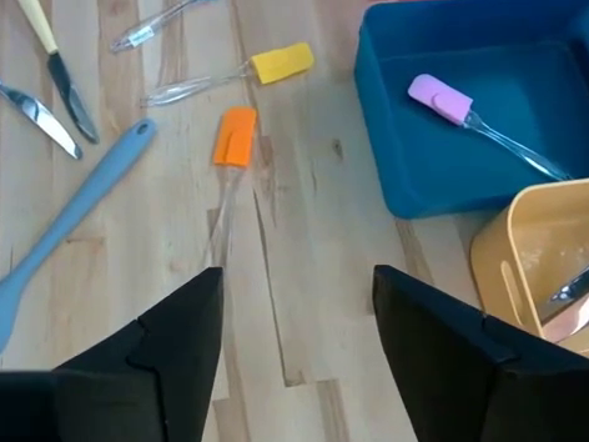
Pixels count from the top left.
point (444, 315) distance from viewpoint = 7.9 cm
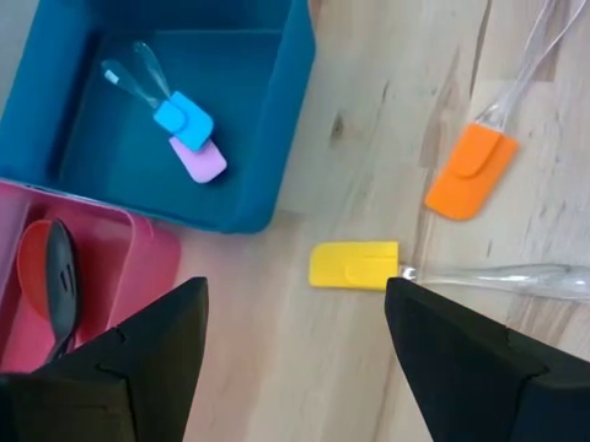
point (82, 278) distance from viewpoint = 34.5 cm
